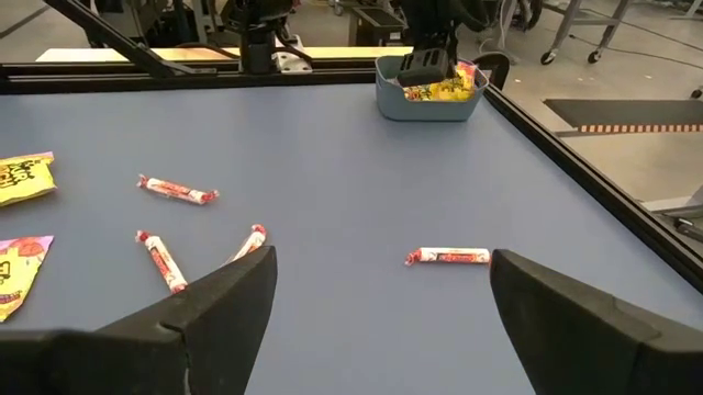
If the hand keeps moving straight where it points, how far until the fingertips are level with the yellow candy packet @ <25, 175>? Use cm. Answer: 22.7 centimeters
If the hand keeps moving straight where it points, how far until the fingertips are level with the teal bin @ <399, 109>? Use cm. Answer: 41.3 centimeters
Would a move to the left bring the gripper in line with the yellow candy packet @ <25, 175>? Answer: yes
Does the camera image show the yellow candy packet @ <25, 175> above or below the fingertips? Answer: above
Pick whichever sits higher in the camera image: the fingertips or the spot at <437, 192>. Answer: the spot at <437, 192>
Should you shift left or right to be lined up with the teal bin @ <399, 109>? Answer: right
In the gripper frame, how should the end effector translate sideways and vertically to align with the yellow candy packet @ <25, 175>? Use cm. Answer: left: 32.5 centimeters, down: 4.1 centimeters
